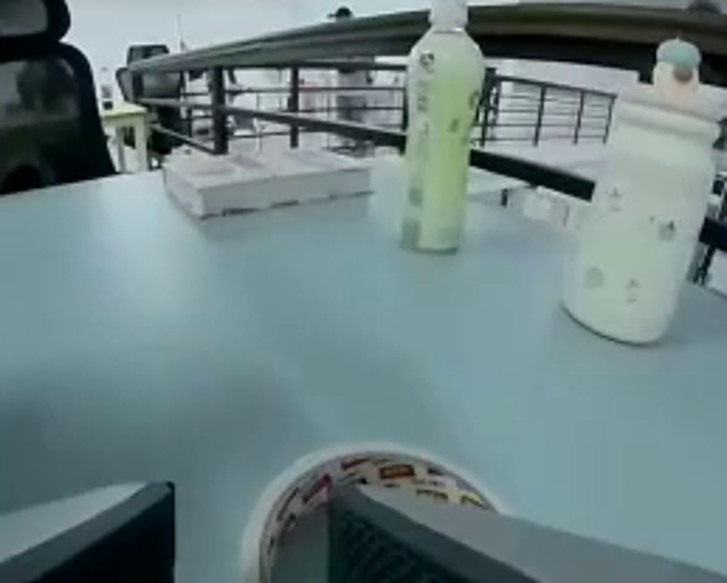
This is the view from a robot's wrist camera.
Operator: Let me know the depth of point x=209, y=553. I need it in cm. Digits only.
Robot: 14.2
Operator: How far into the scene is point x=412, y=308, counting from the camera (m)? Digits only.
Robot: 0.316
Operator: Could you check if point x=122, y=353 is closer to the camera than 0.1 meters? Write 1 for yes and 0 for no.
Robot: 0
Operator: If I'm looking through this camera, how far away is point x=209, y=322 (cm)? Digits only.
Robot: 27.7
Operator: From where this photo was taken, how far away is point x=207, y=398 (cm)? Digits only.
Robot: 21.4
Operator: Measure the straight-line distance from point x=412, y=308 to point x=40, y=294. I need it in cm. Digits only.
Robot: 29.5
